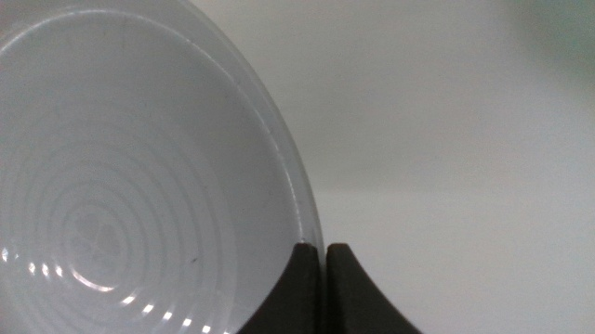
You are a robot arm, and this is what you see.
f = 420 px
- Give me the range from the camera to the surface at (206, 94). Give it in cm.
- About 13 centimetres.
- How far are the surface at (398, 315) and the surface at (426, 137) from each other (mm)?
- Somewhere around 186 millimetres.
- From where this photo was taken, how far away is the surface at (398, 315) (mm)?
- It's about 80 millimetres away.
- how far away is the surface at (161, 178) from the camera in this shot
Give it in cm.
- Roughly 14 centimetres.
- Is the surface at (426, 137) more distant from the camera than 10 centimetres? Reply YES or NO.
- YES
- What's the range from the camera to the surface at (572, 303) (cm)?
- Roughly 23 centimetres from the viewpoint.
